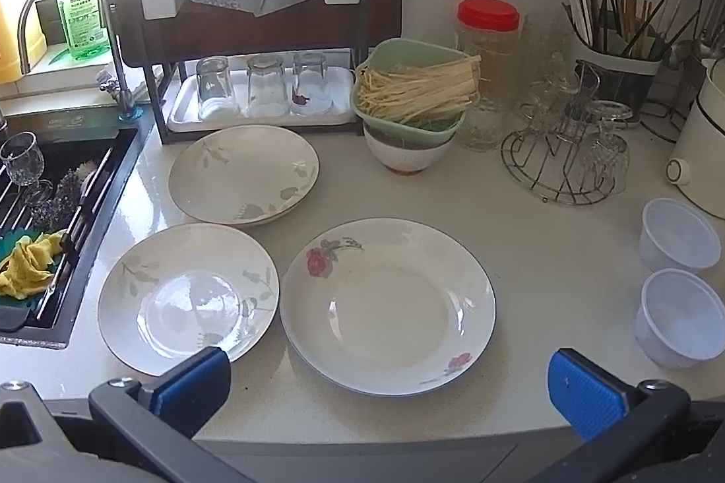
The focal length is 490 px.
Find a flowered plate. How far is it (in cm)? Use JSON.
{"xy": [385, 303], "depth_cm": 48.4}
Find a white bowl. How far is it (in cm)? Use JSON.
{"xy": [682, 328], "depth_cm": 48.5}
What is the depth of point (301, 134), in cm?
66.9
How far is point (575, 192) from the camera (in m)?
0.63
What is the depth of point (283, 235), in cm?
54.2
